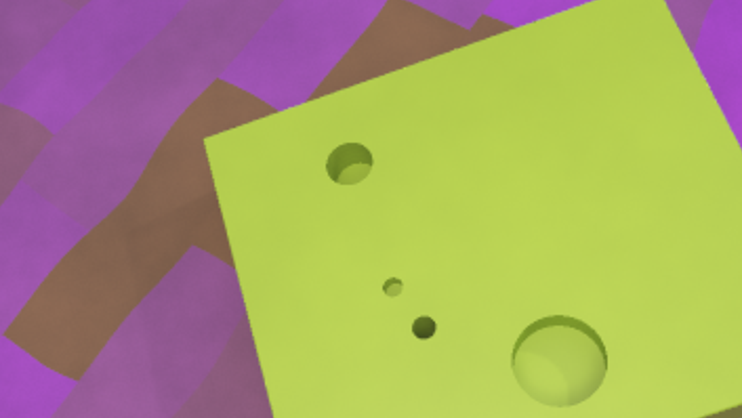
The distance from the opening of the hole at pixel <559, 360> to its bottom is 0.012 meters.
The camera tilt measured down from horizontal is 63°.
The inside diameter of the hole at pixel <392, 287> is 0.007 meters.
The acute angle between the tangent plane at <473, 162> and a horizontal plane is 0°.
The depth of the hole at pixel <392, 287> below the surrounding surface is 0.006 meters.
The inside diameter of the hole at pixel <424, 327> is 0.008 meters.
